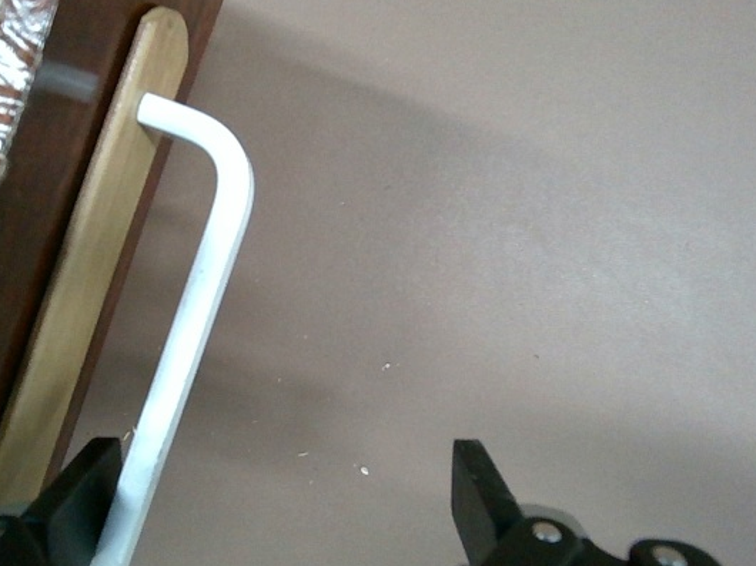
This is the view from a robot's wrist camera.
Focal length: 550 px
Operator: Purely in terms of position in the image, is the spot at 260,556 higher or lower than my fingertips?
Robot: lower
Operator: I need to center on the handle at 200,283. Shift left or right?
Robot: left
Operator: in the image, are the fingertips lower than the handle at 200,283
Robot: yes
